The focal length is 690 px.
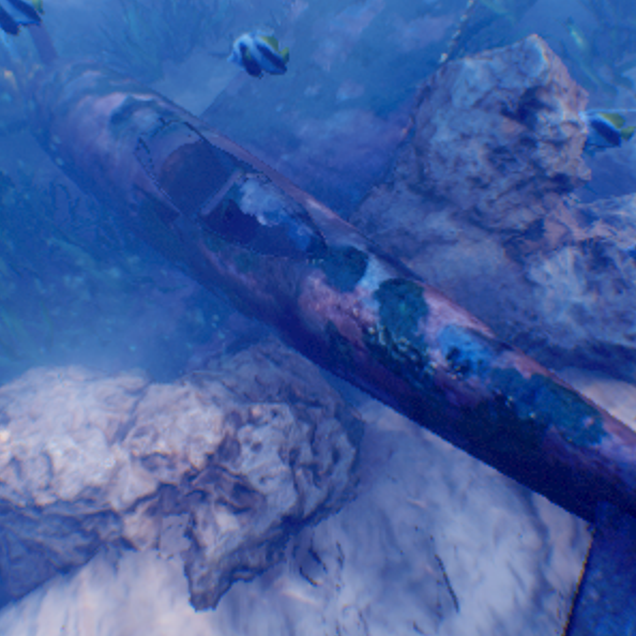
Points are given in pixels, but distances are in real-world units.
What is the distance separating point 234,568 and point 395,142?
4371mm

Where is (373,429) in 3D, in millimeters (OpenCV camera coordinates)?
(456, 903, 6043)

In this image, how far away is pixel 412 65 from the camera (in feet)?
24.2

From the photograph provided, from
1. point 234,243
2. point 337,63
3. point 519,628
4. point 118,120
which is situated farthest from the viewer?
point 337,63

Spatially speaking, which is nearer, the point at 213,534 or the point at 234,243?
the point at 213,534

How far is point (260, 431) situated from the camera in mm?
5252

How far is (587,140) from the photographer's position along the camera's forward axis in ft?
19.7

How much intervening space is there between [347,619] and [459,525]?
40.9 inches

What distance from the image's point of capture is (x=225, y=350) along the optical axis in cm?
675

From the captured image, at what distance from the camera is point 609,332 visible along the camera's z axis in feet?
18.6

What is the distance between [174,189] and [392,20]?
3393 millimetres

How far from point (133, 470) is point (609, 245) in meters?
4.21

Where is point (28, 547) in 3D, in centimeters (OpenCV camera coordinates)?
(-227, 175, 554)

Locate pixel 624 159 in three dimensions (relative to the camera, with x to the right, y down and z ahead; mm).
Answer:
(3488, -1852, 7835)

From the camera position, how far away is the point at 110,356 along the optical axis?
6.96 meters

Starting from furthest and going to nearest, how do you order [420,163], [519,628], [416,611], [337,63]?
1. [337,63]
2. [420,163]
3. [416,611]
4. [519,628]

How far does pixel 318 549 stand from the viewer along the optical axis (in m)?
5.55

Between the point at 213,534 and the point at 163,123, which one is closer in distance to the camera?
the point at 213,534

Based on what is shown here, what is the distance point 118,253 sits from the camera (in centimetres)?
711

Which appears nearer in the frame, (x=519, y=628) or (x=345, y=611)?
(x=519, y=628)

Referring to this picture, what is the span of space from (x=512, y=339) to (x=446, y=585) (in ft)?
6.68

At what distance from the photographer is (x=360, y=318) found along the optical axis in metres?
4.82

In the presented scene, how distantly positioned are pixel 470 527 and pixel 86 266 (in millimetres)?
4308
